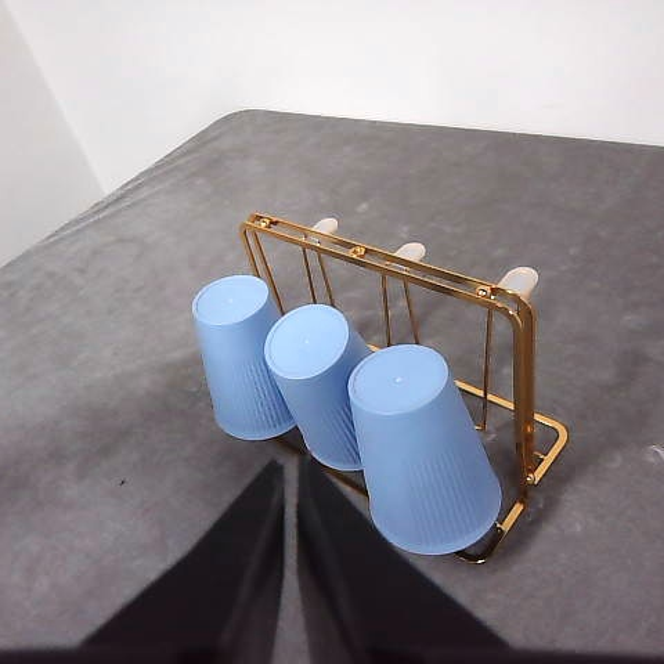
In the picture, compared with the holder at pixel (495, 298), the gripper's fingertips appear lower.
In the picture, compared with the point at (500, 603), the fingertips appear higher.
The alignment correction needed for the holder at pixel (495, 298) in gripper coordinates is 11.2 cm right and 3.4 cm down.
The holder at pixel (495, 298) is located 24.6 cm from the end effector's fingertips.
